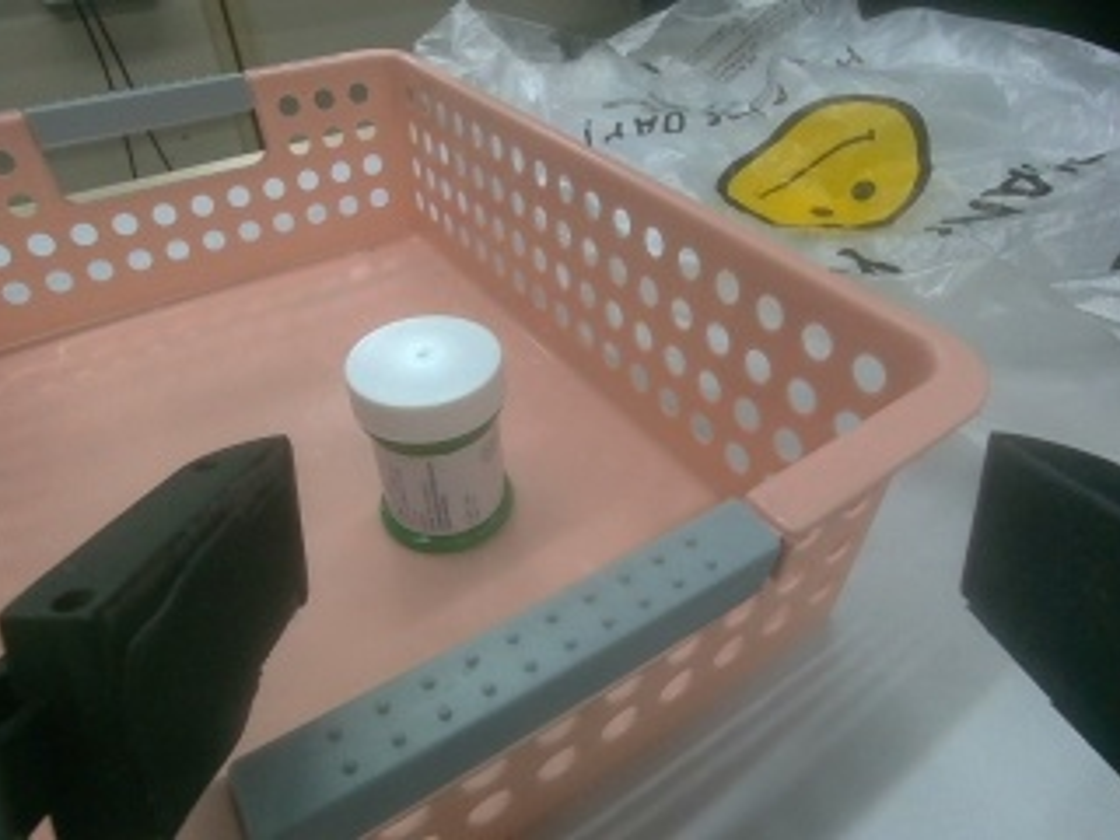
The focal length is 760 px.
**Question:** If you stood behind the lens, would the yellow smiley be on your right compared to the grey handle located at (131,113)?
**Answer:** Yes.

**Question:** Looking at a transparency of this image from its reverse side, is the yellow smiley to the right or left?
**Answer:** Left.

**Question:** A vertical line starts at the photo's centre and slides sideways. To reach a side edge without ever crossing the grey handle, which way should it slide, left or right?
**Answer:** Right.

